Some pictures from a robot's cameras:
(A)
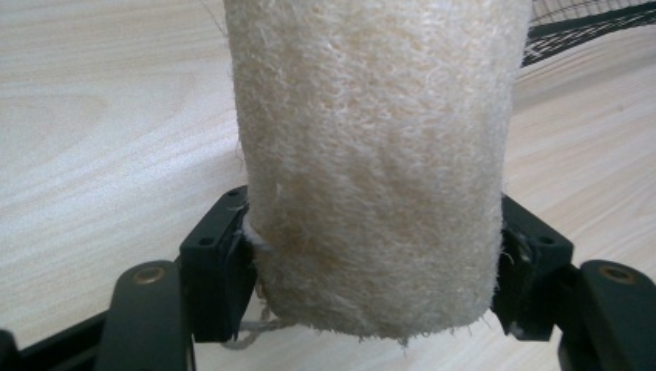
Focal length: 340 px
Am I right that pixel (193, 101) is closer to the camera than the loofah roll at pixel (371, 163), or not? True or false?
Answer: false
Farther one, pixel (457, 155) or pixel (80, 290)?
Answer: pixel (80, 290)
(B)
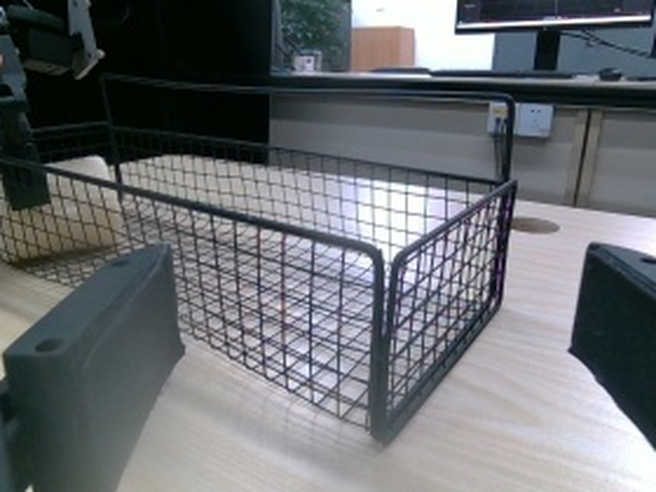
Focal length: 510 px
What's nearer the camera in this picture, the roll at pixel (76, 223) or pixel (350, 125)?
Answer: roll at pixel (76, 223)
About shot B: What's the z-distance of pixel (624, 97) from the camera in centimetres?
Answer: 83.3
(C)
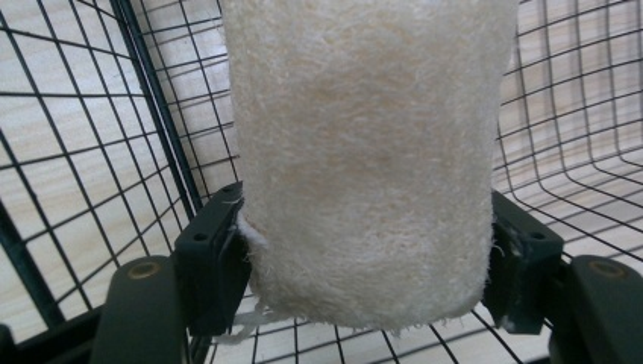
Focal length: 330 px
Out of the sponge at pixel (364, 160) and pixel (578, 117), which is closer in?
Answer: sponge at pixel (364, 160)
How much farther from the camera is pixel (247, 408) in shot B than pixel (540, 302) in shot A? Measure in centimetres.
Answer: 14.9
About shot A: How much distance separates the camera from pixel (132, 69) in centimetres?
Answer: 15.9
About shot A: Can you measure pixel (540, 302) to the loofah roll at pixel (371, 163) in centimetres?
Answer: 4.8
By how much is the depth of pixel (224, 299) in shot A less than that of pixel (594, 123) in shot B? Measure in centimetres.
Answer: 81.5
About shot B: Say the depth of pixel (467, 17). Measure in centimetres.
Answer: 112.4
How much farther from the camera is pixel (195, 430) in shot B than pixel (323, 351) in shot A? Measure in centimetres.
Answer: 2.8
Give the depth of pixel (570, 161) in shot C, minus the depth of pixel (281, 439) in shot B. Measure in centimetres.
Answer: -4.5
